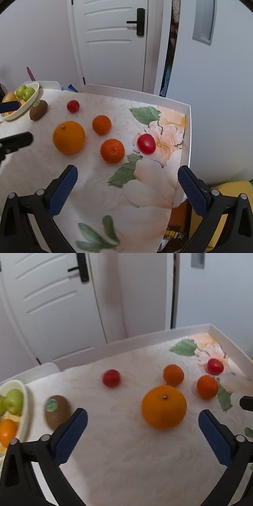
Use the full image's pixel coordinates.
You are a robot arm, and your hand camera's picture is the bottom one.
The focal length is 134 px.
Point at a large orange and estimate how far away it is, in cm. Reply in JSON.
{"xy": [163, 406], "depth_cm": 14.9}
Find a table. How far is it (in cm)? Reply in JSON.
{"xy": [134, 456], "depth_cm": 14.9}
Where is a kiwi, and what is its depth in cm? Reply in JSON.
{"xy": [56, 411], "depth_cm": 15.8}
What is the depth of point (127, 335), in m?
1.17
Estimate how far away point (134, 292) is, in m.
0.55
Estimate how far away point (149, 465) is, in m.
0.14
